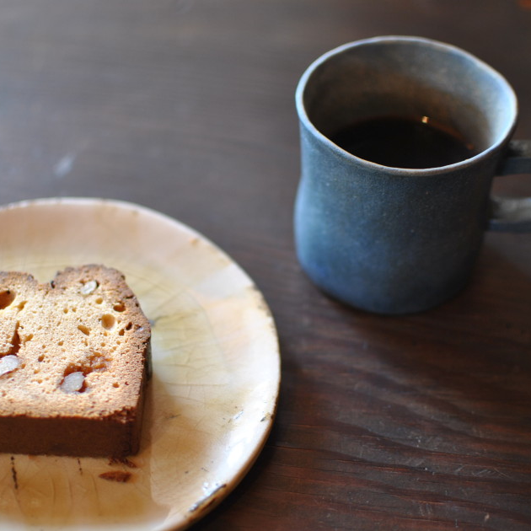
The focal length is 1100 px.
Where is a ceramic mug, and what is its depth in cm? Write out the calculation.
Pixel: (410, 206)
Edge pixels: (365, 309), (453, 46)
Span in pixels = sqrt((453 - 365)**2 + (309 - 46)**2) = 277 px
Actual span ~ 10.5 cm
Depth = focal length * actual span / span in pixels = 1100 * 10.5 / 277 = 41.7 cm
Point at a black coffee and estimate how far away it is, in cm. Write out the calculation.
Pixel: (404, 142)
Edge pixels: (331, 138), (476, 152)
Span in pixels = sqrt((476 - 331)**2 + (152 - 138)**2) = 146 px
Actual span ~ 5.6 cm
Depth = focal length * actual span / span in pixels = 1100 * 5.6 / 146 = 42.2 cm
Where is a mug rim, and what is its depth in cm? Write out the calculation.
Pixel: (408, 40)
Edge pixels: (297, 88), (517, 115)
Span in pixels = sqrt((517 - 297)**2 + (115 - 88)**2) = 222 px
Actual span ~ 8.2 cm
Depth = focal length * actual span / span in pixels = 1100 * 8.2 / 222 = 40.6 cm
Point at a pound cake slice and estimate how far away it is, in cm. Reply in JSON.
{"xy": [44, 367], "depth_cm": 37.6}
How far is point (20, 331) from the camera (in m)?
0.39
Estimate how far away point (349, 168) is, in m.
0.38
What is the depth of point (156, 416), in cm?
38.2
